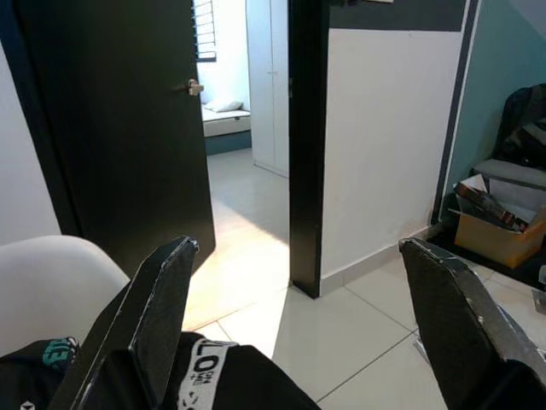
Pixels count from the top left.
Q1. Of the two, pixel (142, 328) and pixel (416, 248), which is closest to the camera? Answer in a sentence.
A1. That's pixel (142, 328).

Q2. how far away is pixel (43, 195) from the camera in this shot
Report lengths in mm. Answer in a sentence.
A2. The depth is 782 mm.

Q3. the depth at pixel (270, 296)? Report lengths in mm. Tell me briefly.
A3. 1373 mm or so.

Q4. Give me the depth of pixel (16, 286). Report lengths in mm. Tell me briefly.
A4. Depth: 396 mm.

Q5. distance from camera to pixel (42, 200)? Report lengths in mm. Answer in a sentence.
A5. It's 782 mm away.

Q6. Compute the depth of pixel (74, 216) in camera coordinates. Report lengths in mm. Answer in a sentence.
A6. I'd say 857 mm.

